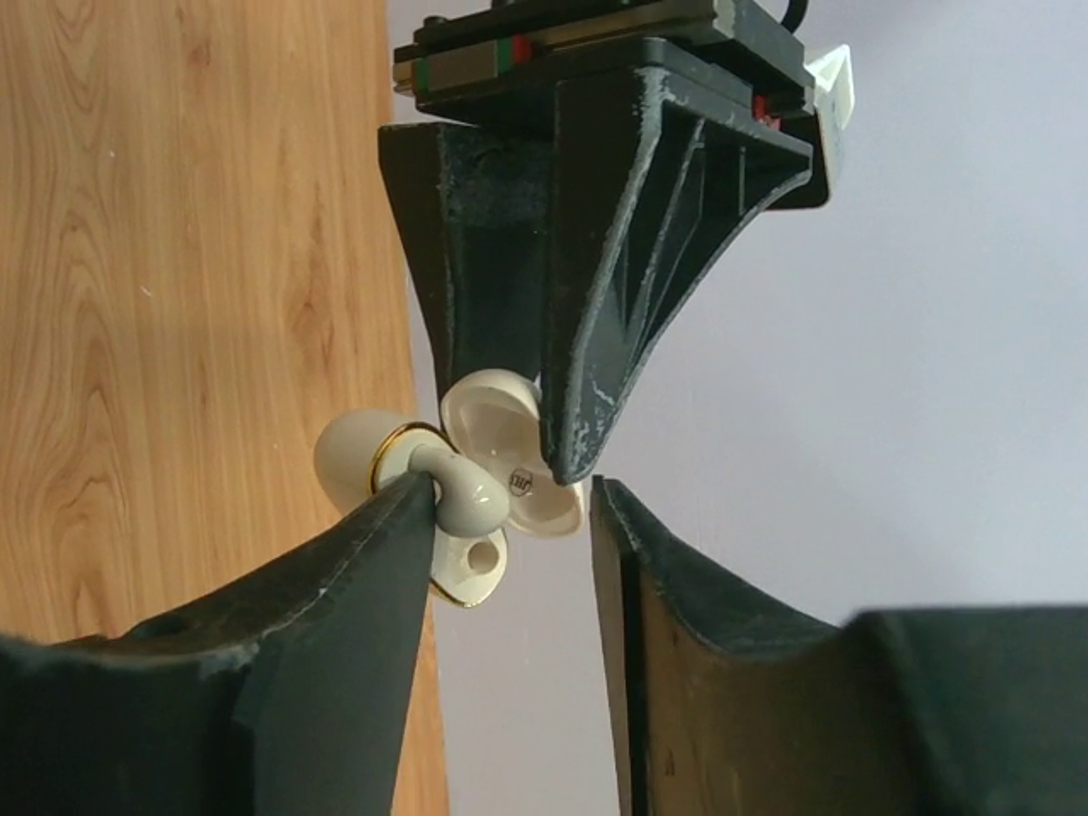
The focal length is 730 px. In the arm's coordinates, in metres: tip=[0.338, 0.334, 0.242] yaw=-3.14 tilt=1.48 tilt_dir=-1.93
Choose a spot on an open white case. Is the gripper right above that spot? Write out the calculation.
Open white case: pixel (504, 446)
Spot straight below the gripper: (475, 494)
Error right in the picture ~ 0.005 m
Error up in the picture ~ 0.011 m
Picture right, in the arm's axes = (cos(yaw), sin(yaw)) = (cos(-3.14), sin(-3.14)) = (-1.000, -0.002)
Picture up, in the arm's axes = (-sin(yaw), cos(yaw)) = (0.002, -1.000)
Move = error right * picture right + error up * picture up = 0.005 * (-1.000, -0.002) + 0.011 * (0.002, -1.000) = (-0.005, -0.011) m
Target = tip + move = (0.338, 0.334) + (-0.005, -0.011) = (0.333, 0.323) m
Length of the move = sqrt((-0.005)**2 + (-0.011)**2) = 0.012 m
Lined up (within 0.02 m)? 0.012 < 0.02, so yes
